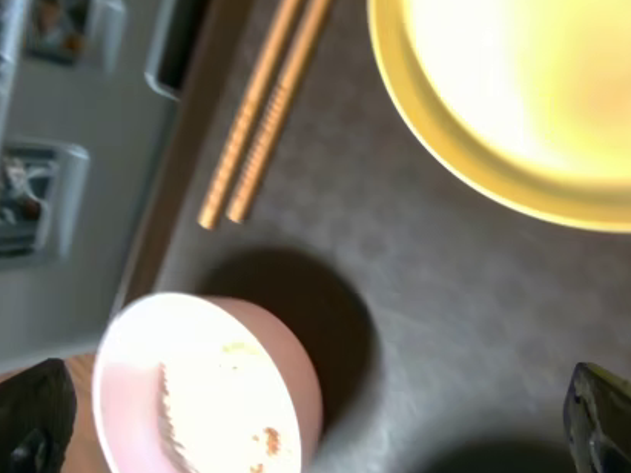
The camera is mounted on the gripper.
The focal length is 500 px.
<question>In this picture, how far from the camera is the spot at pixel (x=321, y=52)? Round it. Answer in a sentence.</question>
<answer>The depth is 23 cm.</answer>
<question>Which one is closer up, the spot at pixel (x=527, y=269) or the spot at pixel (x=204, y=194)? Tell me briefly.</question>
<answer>The spot at pixel (x=527, y=269).</answer>
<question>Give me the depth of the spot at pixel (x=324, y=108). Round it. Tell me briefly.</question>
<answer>Looks like 24 cm.</answer>
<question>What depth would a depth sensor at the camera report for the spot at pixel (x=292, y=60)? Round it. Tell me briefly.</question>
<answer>Close to 24 cm.</answer>
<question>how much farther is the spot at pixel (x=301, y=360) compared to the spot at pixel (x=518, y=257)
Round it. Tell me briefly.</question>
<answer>Roughly 3 cm.</answer>
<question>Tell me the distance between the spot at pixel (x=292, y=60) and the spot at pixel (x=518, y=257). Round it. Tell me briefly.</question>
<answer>approx 14 cm</answer>
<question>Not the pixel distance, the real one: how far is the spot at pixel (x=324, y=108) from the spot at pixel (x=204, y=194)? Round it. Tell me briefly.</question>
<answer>Roughly 8 cm in a straight line.</answer>
